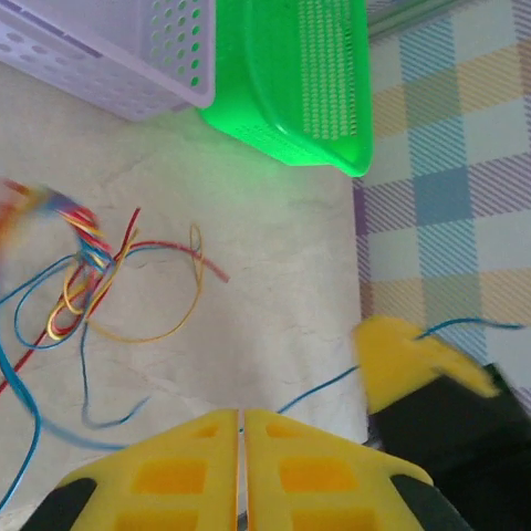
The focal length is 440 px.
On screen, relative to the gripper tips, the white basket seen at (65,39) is higher.
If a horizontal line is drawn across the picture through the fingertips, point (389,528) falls below it.
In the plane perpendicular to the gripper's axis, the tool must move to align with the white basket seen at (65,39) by 4 inches left and 3 inches up.
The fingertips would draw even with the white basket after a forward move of 8 inches.
